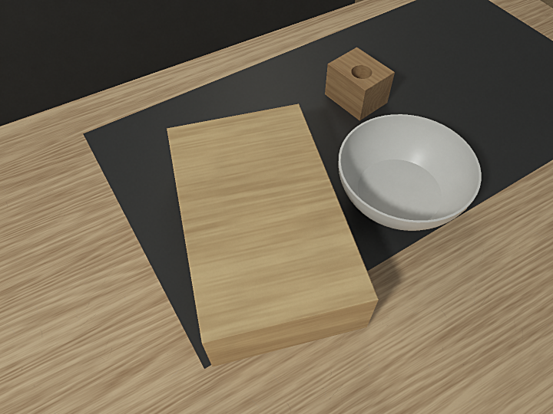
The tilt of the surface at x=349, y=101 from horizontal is 90 degrees.
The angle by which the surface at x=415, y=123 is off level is 80 degrees.
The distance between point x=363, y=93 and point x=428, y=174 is 12.1 cm.
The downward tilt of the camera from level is 55 degrees.
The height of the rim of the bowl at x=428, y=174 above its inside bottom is 4.6 cm.
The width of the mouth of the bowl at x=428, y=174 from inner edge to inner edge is 13.8 cm.
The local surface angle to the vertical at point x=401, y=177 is 90 degrees.
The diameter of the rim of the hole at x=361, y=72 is 2.5 cm.
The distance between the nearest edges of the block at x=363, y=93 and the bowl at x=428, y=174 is 4.7 cm.
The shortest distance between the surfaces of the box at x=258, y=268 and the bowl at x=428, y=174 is 1.7 cm.
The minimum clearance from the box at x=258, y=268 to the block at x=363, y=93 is 8.5 cm.
